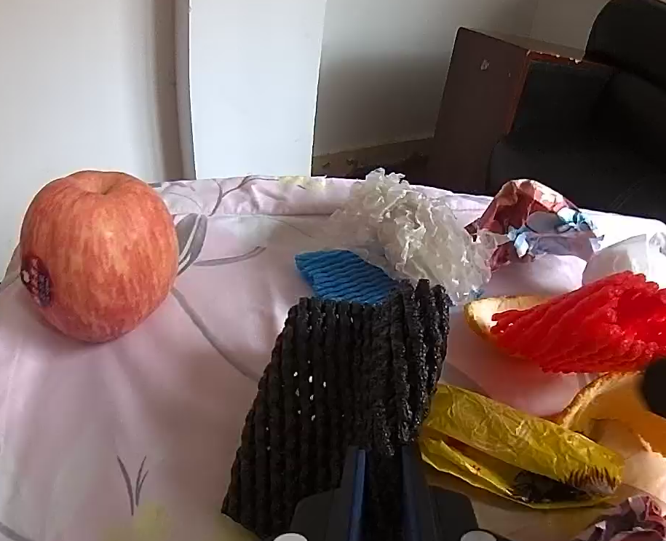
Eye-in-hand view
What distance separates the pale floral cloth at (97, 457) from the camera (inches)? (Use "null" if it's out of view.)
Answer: 6.0 inches
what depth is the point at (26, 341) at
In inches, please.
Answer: 7.4 inches
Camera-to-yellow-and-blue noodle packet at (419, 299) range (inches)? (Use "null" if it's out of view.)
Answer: null
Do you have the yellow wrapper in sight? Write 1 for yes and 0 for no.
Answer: 1
